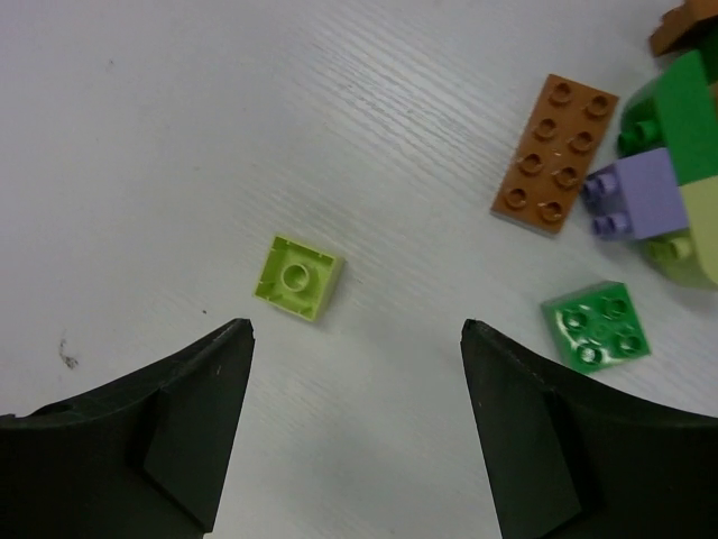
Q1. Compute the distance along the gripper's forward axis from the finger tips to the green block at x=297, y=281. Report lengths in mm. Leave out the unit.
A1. 48

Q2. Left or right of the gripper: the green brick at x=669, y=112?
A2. right

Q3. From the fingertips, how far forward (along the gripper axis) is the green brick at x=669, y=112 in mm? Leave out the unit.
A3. 69

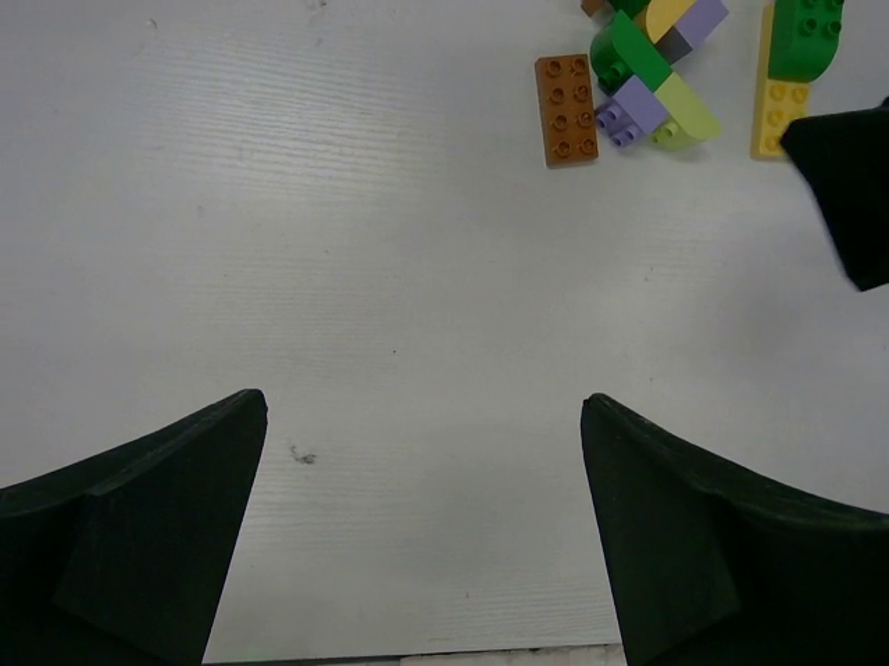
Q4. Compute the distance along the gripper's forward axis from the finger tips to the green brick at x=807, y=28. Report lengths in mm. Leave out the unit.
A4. 273

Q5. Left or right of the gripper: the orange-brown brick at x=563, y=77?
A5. right

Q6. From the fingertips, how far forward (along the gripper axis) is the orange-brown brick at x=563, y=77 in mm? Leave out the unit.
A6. 251

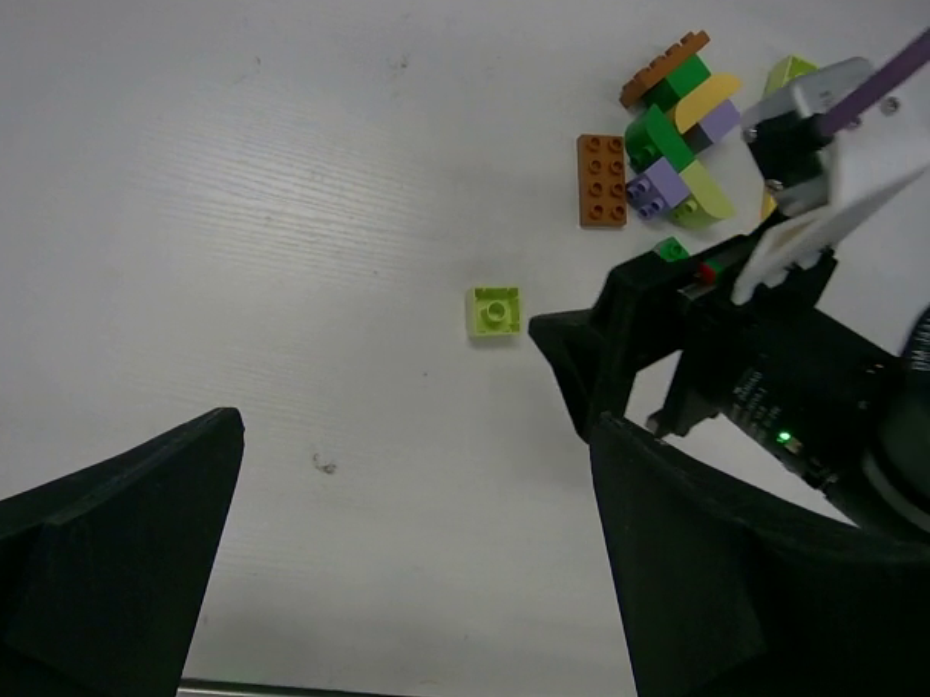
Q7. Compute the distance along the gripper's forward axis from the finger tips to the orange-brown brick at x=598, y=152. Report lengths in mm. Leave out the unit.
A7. 290

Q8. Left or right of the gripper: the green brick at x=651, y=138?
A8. right

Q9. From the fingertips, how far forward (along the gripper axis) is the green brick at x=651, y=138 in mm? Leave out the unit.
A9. 283

